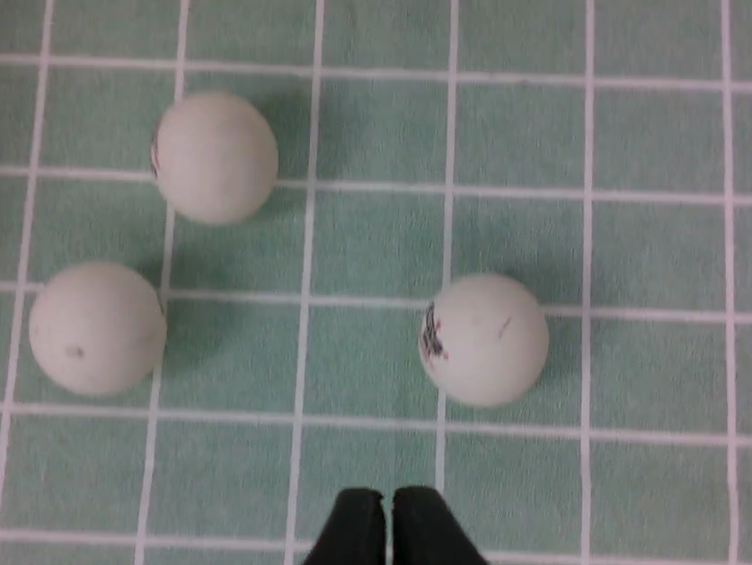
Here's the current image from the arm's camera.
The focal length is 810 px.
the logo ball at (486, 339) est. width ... 4.0 centimeters
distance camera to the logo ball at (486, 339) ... 24.3 centimeters
